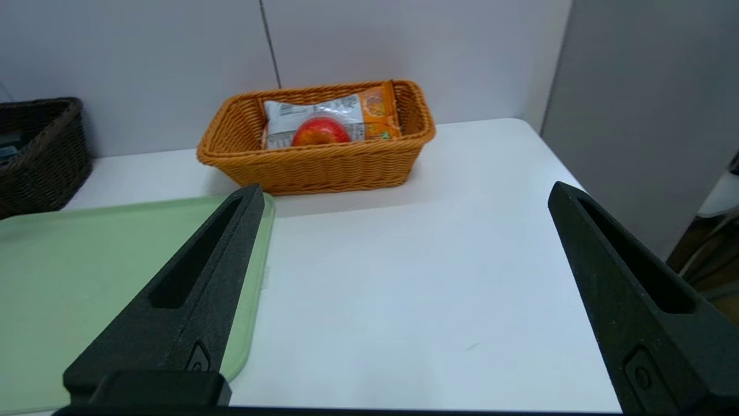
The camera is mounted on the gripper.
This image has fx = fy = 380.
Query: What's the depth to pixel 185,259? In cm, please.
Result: 8.5
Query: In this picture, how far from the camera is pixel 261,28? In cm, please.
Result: 52.1
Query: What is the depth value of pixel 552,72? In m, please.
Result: 0.604
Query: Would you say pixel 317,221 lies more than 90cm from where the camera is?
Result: No.
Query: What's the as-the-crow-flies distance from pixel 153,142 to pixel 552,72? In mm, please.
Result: 666
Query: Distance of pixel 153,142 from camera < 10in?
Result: No.
